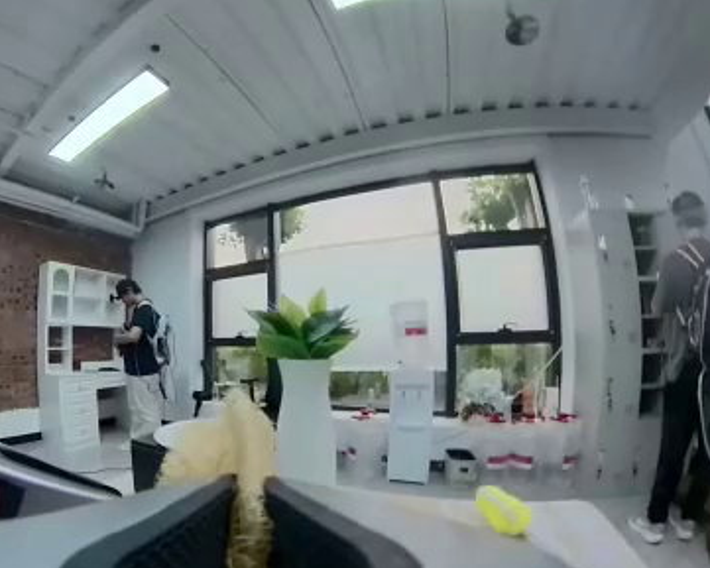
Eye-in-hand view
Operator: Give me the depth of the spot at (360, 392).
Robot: 272.2 centimetres
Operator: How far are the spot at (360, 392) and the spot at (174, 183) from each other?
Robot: 306.3 centimetres
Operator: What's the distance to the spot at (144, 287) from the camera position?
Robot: 309.2 centimetres
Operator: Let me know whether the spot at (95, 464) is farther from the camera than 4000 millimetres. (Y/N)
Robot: N
